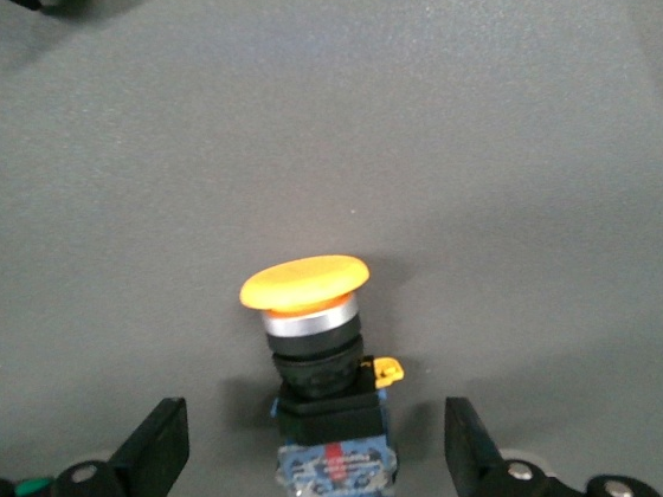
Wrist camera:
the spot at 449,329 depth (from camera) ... 162 millimeters
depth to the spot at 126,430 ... 172 millimeters
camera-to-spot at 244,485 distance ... 173 millimeters
